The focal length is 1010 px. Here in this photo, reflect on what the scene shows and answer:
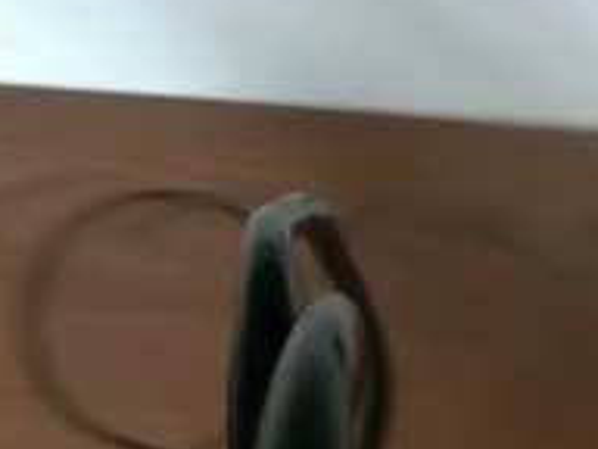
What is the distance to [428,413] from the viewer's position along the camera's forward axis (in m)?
0.599

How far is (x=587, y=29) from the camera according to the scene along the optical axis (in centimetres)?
63.8

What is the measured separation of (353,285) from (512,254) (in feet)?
0.350

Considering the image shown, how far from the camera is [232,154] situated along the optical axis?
68.1 centimetres

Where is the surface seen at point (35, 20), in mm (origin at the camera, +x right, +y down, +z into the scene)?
(-164, -125, 639)

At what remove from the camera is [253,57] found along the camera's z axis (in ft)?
2.181

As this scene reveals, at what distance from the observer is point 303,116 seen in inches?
27.66

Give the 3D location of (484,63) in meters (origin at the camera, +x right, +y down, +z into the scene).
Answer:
(0.118, -0.101, 0.667)

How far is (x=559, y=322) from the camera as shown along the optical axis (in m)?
0.637

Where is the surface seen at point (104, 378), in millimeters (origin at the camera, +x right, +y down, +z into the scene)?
(-116, 92, 592)

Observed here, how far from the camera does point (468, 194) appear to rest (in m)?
0.680

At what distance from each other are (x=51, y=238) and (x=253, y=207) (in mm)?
131

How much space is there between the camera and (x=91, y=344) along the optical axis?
60.3 centimetres

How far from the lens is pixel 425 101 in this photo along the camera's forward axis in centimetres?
69.9
